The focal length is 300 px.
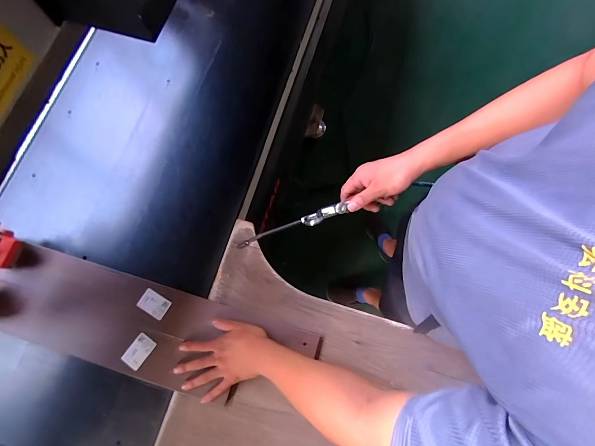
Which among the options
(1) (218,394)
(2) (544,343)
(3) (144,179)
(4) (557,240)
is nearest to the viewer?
(2) (544,343)

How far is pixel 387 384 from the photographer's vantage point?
0.61 m

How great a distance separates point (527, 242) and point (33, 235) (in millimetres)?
893

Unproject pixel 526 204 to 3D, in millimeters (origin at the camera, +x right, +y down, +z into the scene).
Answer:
(208, -17, 274)

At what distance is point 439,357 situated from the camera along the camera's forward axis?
62.1 cm

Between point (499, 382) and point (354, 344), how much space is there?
0.43 meters

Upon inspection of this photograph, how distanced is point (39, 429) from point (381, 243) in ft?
4.15

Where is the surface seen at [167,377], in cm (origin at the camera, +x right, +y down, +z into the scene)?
(-25.0, 29.8, 58.3)

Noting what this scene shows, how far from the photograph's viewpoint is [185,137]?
0.75 metres

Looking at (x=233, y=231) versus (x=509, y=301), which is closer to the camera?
(x=509, y=301)

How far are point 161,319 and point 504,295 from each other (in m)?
0.59

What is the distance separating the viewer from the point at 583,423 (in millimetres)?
159

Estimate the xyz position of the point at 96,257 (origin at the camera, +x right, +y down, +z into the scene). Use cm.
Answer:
(-44.2, 7.5, 66.5)

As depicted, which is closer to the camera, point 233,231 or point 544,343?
point 544,343

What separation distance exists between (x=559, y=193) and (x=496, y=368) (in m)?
0.15

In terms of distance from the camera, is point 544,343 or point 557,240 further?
point 557,240

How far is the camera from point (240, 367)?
1.857ft

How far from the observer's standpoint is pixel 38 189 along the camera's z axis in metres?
0.69

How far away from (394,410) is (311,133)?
1.30m

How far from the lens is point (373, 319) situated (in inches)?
24.83

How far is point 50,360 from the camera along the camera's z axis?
61.3 cm

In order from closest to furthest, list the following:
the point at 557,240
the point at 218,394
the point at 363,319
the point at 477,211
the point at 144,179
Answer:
the point at 557,240 < the point at 477,211 < the point at 218,394 < the point at 363,319 < the point at 144,179

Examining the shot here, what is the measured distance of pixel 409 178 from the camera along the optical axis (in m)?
0.48
